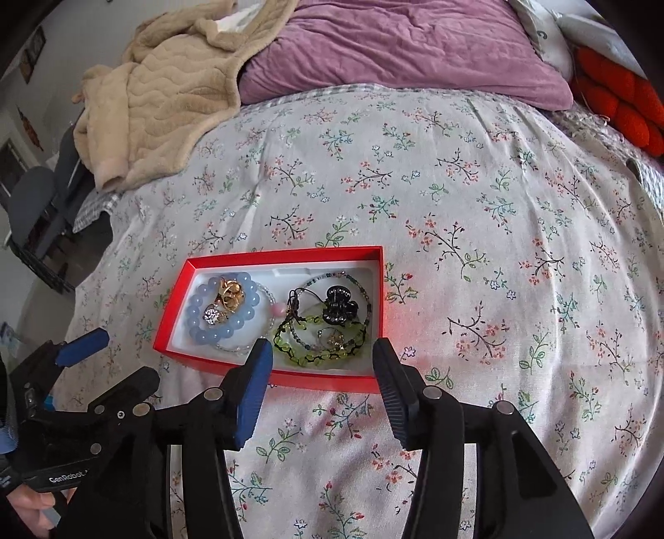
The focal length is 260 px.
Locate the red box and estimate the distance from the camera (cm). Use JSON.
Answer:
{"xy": [304, 381], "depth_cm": 15.4}

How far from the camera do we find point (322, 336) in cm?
17.1

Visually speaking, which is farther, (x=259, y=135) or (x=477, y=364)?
(x=259, y=135)

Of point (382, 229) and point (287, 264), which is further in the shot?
point (382, 229)

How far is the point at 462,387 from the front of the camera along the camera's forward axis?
15.2cm

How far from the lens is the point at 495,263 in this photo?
195 millimetres

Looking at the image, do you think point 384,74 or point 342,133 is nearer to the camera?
point 342,133

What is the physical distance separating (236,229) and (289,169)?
0.11 meters

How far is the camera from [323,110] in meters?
0.34

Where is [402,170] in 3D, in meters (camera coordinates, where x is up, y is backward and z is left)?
(0.131, -0.275, -0.093)

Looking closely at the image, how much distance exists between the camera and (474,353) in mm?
165

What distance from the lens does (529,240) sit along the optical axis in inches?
7.53

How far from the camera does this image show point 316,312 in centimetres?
18.2

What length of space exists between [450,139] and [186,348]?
1.231ft

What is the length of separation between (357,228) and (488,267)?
0.13 m

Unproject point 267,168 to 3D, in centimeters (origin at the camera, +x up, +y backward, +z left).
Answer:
(15.6, -32.8, 7.9)

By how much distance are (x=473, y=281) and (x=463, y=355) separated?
0.07 m

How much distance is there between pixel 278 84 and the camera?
459mm
